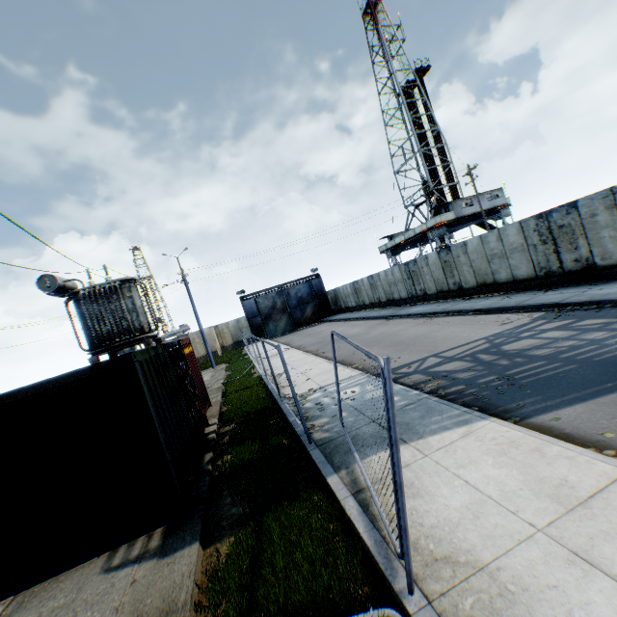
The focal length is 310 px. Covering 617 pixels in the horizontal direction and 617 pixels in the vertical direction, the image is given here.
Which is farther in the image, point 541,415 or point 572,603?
point 541,415

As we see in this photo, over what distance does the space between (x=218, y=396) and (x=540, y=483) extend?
12776 mm

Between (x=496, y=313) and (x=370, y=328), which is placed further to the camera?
(x=370, y=328)

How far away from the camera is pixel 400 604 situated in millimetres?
2959

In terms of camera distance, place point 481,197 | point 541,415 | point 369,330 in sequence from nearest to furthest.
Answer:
point 541,415, point 369,330, point 481,197

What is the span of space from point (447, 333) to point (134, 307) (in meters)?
13.9

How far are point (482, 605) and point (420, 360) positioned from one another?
8266 mm

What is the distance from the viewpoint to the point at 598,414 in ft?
15.9

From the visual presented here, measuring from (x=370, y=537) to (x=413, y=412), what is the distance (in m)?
3.21

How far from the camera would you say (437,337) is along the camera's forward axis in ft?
41.7

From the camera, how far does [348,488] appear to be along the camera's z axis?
4.69 metres

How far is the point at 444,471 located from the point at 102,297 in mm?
14853

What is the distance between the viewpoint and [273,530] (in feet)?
13.9

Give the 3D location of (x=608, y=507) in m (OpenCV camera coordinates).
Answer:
(3.00, 1.99, 3.08)

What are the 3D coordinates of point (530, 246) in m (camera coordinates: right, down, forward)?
(10.55, -2.95, 14.65)

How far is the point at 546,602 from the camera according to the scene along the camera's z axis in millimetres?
2479

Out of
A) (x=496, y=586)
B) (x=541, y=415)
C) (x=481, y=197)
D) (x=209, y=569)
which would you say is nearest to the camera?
(x=496, y=586)

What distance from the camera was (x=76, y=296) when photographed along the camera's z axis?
44.6 ft

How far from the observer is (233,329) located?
126 feet

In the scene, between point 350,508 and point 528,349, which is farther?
point 528,349

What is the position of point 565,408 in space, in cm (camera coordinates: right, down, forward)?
(437, 170, 525)

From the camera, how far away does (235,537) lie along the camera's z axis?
4.50 metres

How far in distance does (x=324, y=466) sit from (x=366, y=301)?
2848 centimetres
